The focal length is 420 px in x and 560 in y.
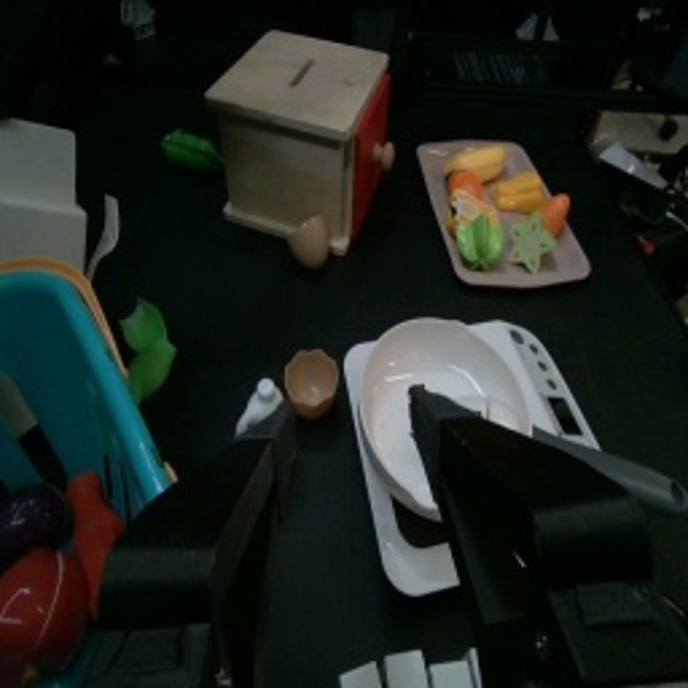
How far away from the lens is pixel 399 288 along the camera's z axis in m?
0.472

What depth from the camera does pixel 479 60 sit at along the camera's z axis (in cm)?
84.3

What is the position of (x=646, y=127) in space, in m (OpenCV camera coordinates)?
(0.978, -0.536, 1.356)

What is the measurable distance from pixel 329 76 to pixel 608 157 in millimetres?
845

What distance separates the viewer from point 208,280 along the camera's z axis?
474 millimetres

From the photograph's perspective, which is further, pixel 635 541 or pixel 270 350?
pixel 270 350

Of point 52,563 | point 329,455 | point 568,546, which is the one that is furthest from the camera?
point 329,455

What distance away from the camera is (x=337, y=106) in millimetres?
444

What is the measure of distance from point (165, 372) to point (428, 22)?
0.842 meters

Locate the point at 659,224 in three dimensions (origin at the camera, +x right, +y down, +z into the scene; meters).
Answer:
(0.715, -0.210, 0.949)

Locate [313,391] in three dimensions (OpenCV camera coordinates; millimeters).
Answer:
(-29, 29, 378)

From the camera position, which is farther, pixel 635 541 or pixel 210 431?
pixel 210 431

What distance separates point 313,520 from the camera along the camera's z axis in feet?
1.097

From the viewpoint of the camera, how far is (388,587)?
0.308 m

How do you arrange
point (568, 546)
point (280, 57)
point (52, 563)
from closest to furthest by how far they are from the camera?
point (568, 546), point (52, 563), point (280, 57)

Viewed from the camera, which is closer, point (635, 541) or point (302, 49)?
point (635, 541)

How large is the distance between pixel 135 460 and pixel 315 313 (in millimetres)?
277

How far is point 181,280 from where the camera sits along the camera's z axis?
47.3cm

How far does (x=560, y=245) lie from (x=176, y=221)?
0.472 metres

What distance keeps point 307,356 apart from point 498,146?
37.7cm

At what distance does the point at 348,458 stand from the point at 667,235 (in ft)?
3.091

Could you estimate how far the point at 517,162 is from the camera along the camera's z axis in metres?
0.609

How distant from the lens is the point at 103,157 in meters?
0.600
